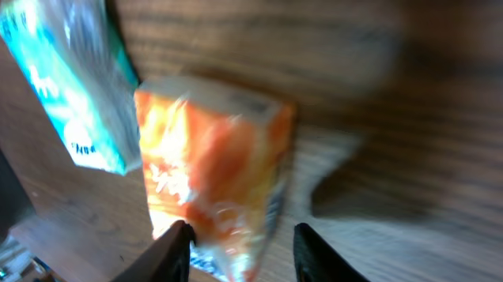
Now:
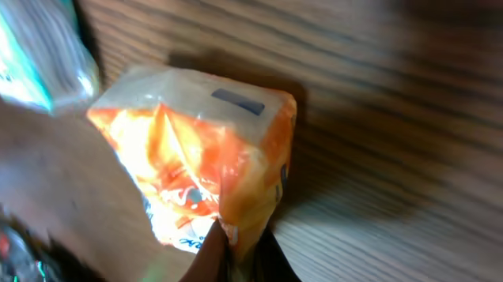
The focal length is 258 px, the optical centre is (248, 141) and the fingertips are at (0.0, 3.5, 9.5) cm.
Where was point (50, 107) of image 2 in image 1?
[123, 173]
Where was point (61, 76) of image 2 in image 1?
[132, 146]
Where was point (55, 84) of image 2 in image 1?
[128, 154]
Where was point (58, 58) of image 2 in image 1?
[130, 131]
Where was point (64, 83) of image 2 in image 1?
[134, 151]
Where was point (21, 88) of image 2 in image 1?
[100, 159]
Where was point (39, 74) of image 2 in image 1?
[116, 147]
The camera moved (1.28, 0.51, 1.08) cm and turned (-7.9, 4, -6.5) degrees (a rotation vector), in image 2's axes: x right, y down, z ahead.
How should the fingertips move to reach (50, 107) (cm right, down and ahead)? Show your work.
Match in image 1: (123, 173)
Lens distortion: small
With the camera's turn undone = (123, 173) rotated by (7.9, -4, 6.5) degrees = (100, 122)
Shift in x = 100 - 50 = 50 px
Pixels from centre = 100 - 248 = -148 px
Depth = (focal length · move right - pixels from centre · move ahead) / shift = (258 · 1.28 - (-148) · 1.08) / 50 = (330.24 - (-159.84)) / 50 = 490.08 / 50 = 9.8 cm
Right of the camera = (x - centre x) · depth / focal length = (50 - 248) · 9.8 / 258 = -7.5 cm
Down from the camera = (y - centre y) · depth / focal length = (107 - 141) · 9.8 / 258 = -1.3 cm
From the fingertips = (right, down, depth) - fingertips = (-7.5, -1.3, 9.8) - (0.0, 3.5, 9.5) = (-7.5, -4.8, 0.3) cm
Between the fingers? no
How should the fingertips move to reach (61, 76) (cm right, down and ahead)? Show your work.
Match in image 1: (132, 146)
Lens distortion: small
With the camera's turn undone = (132, 146) rotated by (7.9, -4, 6.5) degrees = (110, 95)
Shift in x = 110 - 61 = 49 px
Pixels from centre = 110 - 248 = -138 px
Depth = (focal length · move right - pixels from centre · move ahead) / shift = (258 · 1.28 - (-138) · 1.08) / 49 = (330.24 - (-149.04)) / 49 = 479.28 / 49 = 9.8 cm
Right of the camera = (x - centre x) · depth / focal length = (61 - 248) · 9.8 / 258 = -7.1 cm
Down from the camera = (y - centre y) · depth / focal length = (76 - 141) · 9.8 / 258 = -2.5 cm
From the fingertips = (right, down, depth) - fingertips = (-7.1, -2.5, 9.8) - (0.0, 3.5, 9.5) = (-7.1, -6.0, 0.3) cm
Between the fingers? no
